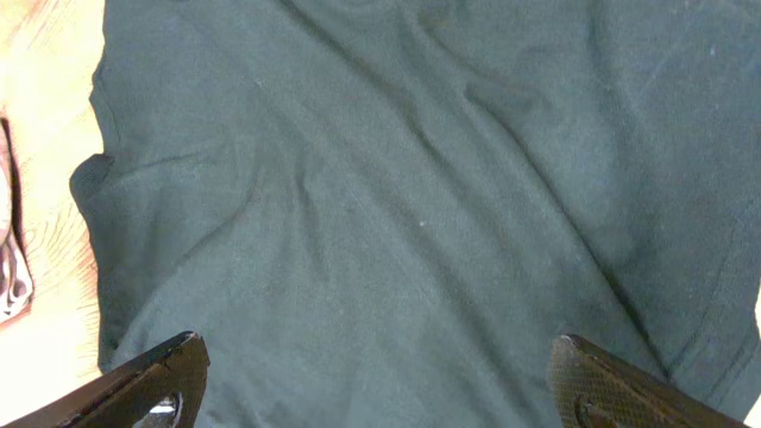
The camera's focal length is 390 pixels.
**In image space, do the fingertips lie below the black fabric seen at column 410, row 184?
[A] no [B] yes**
B

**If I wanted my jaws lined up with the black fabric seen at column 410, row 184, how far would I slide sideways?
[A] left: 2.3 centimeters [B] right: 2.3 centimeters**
B

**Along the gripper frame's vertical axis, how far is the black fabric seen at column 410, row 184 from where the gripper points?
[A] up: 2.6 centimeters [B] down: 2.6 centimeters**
B

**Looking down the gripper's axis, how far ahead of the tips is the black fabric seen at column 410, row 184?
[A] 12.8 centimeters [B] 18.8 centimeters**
B

